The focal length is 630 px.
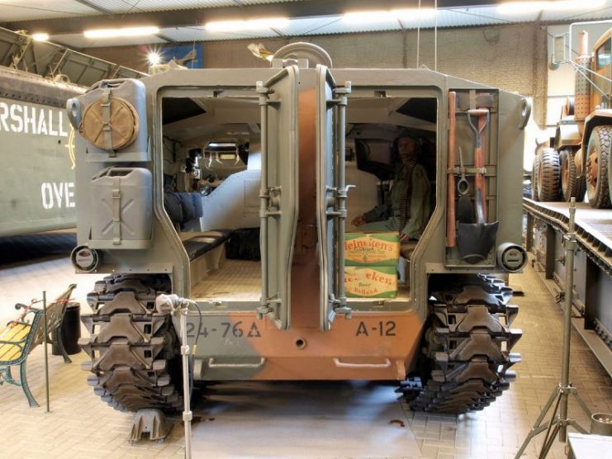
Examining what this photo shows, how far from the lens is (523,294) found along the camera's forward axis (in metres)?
9.20

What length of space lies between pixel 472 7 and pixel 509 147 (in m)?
13.5

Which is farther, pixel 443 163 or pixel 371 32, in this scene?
pixel 371 32

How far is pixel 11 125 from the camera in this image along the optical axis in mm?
9336

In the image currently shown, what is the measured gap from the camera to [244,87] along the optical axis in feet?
12.5

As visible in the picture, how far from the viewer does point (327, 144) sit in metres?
3.38

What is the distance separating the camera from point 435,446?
13.3 feet

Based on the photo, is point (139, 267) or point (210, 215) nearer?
point (139, 267)

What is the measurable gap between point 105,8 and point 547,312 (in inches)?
549

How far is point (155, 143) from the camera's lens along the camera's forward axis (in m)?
3.84

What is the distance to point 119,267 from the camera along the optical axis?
12.9 feet

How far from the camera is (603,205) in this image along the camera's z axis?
7.07 m

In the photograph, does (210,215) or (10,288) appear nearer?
(210,215)

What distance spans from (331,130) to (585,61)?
24.5ft

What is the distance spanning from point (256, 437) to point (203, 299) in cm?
101

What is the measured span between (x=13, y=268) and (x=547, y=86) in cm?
1481

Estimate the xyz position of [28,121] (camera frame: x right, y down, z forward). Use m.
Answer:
(-4.26, -1.65, 9.72)

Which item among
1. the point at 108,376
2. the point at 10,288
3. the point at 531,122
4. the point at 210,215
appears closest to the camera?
the point at 108,376

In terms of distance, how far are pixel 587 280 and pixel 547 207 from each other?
2.39m

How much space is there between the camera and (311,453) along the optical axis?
3.99 m

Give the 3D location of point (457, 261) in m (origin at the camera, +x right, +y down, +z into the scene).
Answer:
(0.93, 0.20, 3.90)

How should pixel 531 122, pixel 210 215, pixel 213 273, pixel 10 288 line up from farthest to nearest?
1. pixel 531 122
2. pixel 10 288
3. pixel 210 215
4. pixel 213 273

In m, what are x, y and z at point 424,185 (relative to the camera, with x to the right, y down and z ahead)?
(0.96, -0.36, 5.12)
